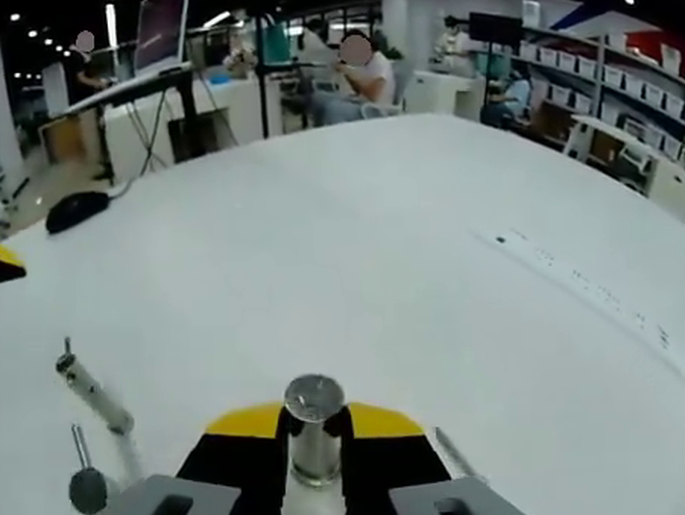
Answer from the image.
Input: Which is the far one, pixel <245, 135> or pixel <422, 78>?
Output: That's pixel <422, 78>.
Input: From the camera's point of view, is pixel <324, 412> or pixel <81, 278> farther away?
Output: That's pixel <81, 278>.
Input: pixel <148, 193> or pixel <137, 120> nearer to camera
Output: Pretty sure it's pixel <148, 193>.
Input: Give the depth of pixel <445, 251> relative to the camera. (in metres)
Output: 0.295 m or so.
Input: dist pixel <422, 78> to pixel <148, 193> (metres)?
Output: Straight line: 3.177 m.
